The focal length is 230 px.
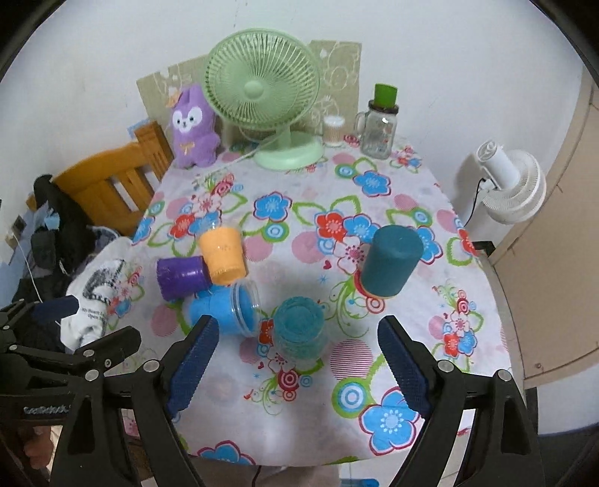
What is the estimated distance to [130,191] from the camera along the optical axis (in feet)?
2.12

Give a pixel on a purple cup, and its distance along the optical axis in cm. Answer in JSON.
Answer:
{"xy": [181, 277], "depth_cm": 29.9}

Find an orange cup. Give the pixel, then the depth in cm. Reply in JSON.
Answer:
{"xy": [222, 255], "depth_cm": 31.5}

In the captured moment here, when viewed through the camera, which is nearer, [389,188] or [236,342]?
[236,342]

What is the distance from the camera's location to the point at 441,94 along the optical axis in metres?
0.45

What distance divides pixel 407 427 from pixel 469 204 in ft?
3.30

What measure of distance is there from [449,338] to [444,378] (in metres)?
0.28

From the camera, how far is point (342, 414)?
9.28 inches

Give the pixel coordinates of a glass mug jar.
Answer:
(378,129)

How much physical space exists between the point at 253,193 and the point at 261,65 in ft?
0.86

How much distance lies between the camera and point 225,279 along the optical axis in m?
0.33

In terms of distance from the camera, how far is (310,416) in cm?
23.8

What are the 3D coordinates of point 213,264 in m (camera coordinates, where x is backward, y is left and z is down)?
(-0.313, 0.121, 0.012)

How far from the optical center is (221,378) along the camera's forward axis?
26.9 cm

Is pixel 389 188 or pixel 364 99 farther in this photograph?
pixel 364 99

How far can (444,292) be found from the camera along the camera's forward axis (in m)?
0.32

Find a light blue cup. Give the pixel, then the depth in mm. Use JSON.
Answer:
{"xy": [228, 306], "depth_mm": 257}

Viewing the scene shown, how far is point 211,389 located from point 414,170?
1.995 feet

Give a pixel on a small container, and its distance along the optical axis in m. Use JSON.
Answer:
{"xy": [333, 129], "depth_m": 0.509}

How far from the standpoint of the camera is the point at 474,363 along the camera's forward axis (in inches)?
9.61

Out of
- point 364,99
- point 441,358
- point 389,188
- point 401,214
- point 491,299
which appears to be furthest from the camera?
point 364,99

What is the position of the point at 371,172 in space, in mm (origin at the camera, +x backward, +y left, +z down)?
(-485, -168, -192)

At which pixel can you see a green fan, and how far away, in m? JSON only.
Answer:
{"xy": [261, 97], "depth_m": 0.322}
